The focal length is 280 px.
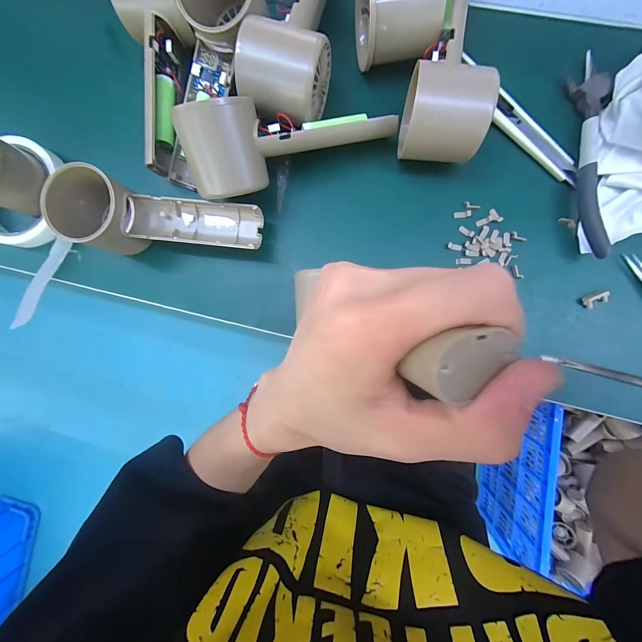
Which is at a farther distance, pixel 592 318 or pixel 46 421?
pixel 46 421

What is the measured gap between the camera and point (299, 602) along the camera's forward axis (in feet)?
0.654

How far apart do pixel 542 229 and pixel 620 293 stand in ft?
0.255

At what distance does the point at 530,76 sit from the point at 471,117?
0.106 m

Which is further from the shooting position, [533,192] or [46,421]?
[46,421]

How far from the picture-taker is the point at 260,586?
0.190 meters

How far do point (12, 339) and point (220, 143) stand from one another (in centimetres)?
137.9

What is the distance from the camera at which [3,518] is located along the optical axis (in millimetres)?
868

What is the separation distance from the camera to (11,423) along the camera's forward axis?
105.2 centimetres

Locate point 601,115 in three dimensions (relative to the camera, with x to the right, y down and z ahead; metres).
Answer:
(0.219, -0.161, 0.218)

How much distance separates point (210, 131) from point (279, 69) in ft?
0.215

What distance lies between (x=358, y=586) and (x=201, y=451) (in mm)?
171

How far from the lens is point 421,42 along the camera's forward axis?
0.205 meters

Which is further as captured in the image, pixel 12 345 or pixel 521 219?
pixel 12 345

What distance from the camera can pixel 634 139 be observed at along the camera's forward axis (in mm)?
201

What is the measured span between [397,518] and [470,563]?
0.072 metres

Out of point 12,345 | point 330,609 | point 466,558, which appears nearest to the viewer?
point 330,609

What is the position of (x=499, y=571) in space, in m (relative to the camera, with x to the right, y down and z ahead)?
(0.128, 0.180, 0.200)

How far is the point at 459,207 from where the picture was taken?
0.232 m

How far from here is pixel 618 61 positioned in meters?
0.213

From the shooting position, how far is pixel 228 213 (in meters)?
0.225

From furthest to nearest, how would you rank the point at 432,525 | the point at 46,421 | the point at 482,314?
the point at 46,421
the point at 432,525
the point at 482,314

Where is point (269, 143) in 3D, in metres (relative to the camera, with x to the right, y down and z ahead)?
(-0.037, -0.128, 0.201)
